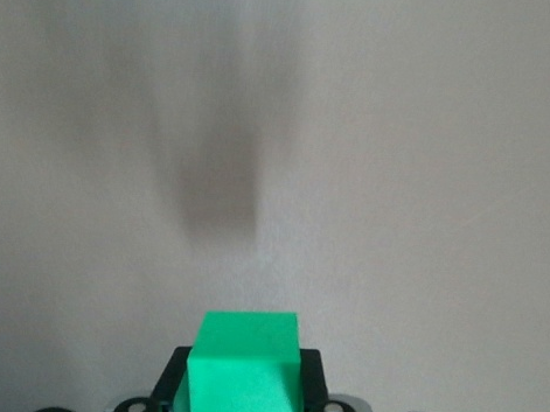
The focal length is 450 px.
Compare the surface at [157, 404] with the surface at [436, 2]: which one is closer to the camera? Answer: surface at [157, 404]
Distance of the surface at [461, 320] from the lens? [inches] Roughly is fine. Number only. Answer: 11
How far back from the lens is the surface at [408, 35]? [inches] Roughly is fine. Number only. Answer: 9
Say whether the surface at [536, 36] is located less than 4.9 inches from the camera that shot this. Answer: no
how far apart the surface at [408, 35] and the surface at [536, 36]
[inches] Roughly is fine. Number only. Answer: 3
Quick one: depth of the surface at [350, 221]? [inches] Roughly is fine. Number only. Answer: 10
